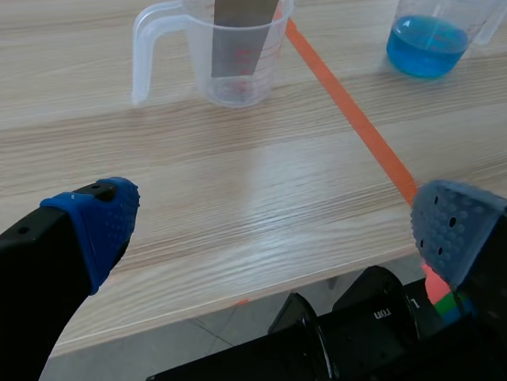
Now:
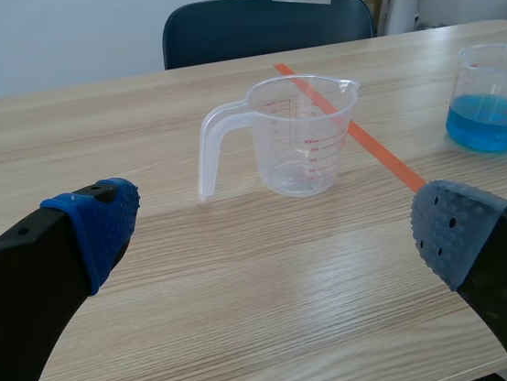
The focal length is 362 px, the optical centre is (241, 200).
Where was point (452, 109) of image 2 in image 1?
[393, 30]
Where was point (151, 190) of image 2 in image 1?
[83, 91]
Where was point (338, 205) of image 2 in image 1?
[268, 118]
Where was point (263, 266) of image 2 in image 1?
[190, 172]
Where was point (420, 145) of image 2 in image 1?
[358, 64]
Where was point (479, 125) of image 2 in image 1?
[413, 48]
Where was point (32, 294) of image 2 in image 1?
on the gripper
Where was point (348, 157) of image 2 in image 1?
[287, 70]
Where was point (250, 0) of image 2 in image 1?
out of view
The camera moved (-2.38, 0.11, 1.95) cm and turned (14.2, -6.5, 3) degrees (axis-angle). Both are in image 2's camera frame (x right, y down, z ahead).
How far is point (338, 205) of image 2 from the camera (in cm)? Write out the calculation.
Same point in image 1: (268, 118)
Lens distortion: small
Without the rotation = (268, 118) rotated by (-14.2, 6.5, -3) degrees = (307, 206)
Disparity in x = 307 - 338 = -31 px
Pixels from centre = 307 - 241 = 66 px
Depth = (focal length × move right - pixels from centre × move ahead) / disparity = (362 × (-2.38) - 66 × 1.95) / (-31) = (-861.56 - 128.7) / (-31) = -990.26 / (-31) = 31.9 cm
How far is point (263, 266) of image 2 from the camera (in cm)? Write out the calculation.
Same point in image 1: (190, 172)
Lens distortion: small
Without the rotation = (190, 172) rotated by (-14.2, 6.5, -3) degrees = (232, 264)
Disparity in x = 232 - 263 = -31 px
Pixels from centre = 232 - 241 = -9 px
Depth = (focal length × move right - pixels from centre × move ahead) / disparity = (362 × (-2.38) - (-9) × 1.95) / (-31) = (-861.56 - (-17.55)) / (-31) = -844.01 / (-31) = 27.2 cm
